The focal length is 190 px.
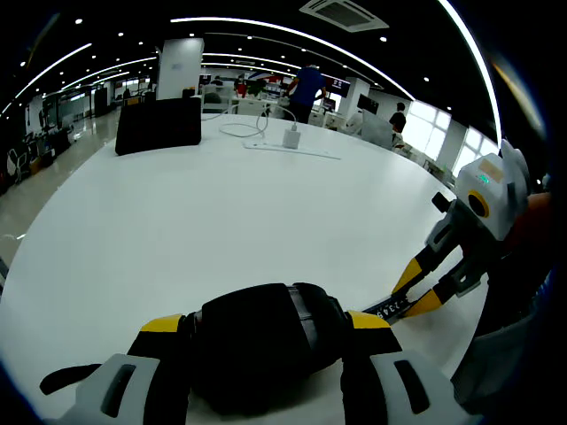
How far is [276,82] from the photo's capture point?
488.6cm

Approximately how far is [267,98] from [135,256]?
4.31 metres

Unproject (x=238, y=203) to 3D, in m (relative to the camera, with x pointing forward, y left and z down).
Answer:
(0.254, 0.046, -0.028)

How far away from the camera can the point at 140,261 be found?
5.95 inches

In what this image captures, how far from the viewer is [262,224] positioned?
0.23 metres

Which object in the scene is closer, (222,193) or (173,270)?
(173,270)

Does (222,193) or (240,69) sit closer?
(222,193)

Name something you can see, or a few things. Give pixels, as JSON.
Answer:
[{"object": "black tape measure case", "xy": [256, 359]}]

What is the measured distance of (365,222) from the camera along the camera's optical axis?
28.2 cm

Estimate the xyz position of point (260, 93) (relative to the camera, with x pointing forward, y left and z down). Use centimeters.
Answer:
(322.9, 24.1, -269.7)

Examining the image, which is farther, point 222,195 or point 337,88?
point 337,88

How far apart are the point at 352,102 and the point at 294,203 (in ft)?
21.74

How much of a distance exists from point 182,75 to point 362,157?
18.004 ft

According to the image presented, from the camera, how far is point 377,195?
15.28 inches

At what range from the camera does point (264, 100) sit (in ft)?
10.27

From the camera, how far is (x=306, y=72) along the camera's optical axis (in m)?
2.25

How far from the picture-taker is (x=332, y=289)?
0.568ft

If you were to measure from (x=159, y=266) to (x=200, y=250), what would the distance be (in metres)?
0.05
